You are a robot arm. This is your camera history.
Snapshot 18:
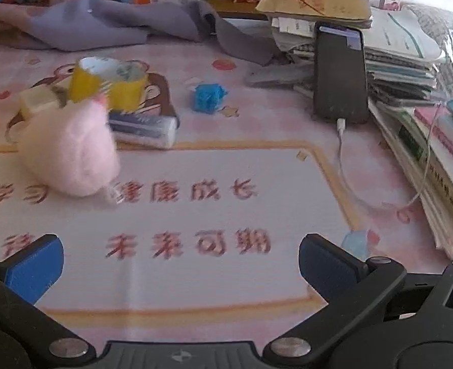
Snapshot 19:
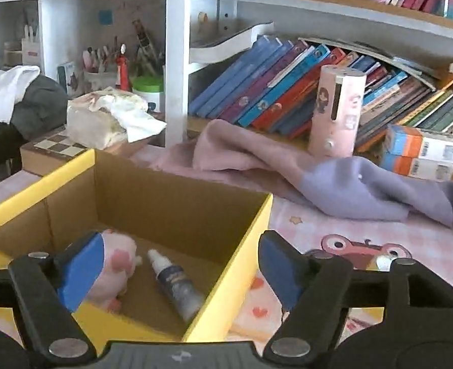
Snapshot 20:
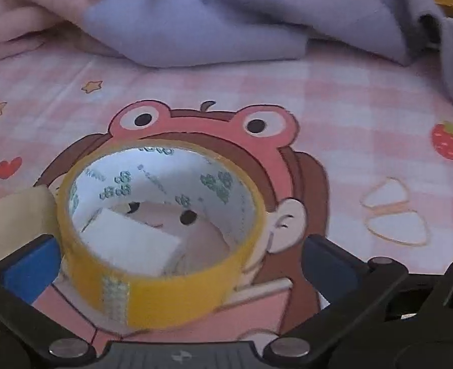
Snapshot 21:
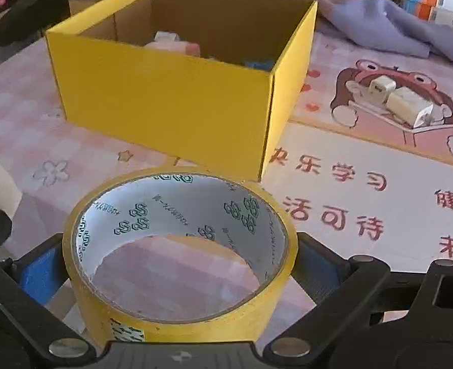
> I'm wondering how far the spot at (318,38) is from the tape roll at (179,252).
473 millimetres.
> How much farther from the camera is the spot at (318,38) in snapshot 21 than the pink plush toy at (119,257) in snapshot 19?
254 millimetres.
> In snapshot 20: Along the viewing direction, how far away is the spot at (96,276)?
134 millimetres.
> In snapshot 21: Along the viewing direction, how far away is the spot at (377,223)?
331 millimetres.
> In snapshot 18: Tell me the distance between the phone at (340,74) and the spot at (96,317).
411 millimetres.
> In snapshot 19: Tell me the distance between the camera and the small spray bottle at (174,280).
390 millimetres.
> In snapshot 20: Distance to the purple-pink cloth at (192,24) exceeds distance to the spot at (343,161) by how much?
57 millimetres.
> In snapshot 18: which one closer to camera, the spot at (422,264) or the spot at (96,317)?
The spot at (96,317).
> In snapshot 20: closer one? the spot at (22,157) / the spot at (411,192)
The spot at (411,192).
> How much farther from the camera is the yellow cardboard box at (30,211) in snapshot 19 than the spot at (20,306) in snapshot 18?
306 millimetres.
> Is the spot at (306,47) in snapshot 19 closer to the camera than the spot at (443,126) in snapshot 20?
No.
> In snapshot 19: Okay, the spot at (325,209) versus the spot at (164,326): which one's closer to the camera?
The spot at (164,326).
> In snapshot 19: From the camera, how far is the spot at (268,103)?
728 millimetres.
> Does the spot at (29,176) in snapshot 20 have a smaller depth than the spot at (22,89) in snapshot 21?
Yes.
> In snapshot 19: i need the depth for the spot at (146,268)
439 millimetres.
